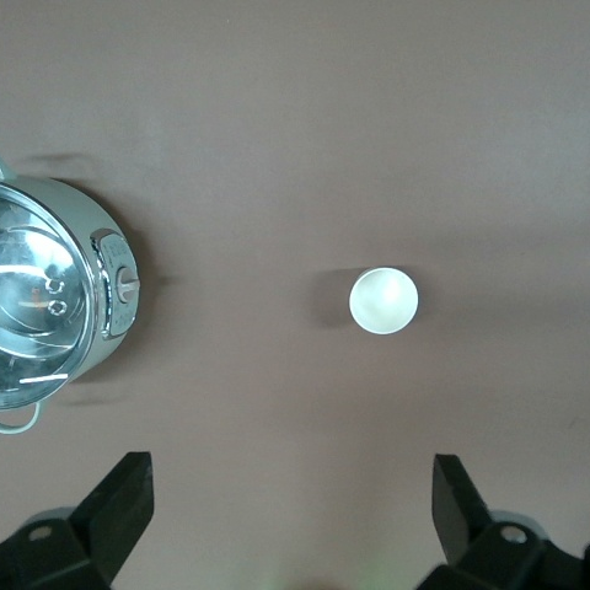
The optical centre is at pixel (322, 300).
Suppose the camera sits at the origin with axes x right, y up, z backward. Where, in millimetres, is the cup?
74, 3, -563
